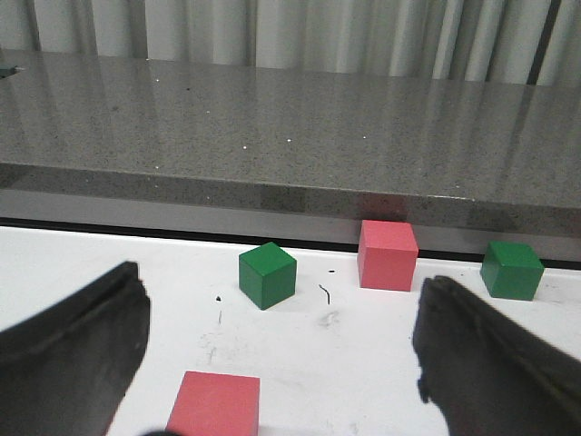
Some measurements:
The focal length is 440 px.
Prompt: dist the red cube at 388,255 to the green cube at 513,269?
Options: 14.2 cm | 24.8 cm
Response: 14.2 cm

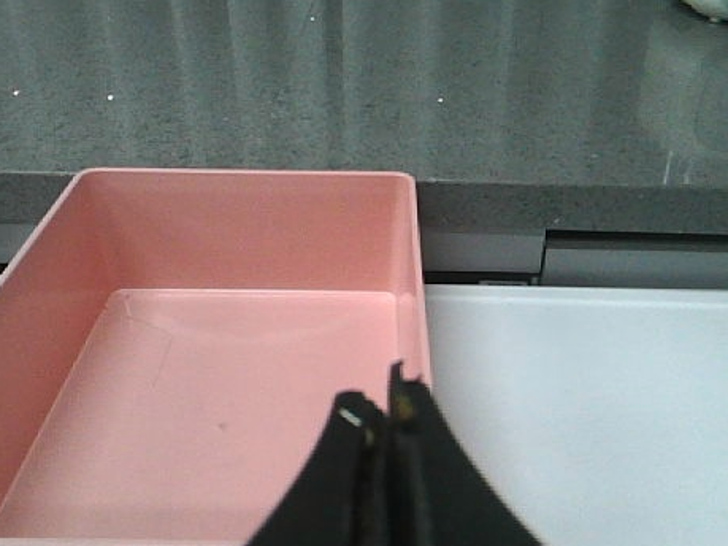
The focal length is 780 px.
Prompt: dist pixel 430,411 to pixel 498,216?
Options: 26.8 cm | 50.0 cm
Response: 50.0 cm

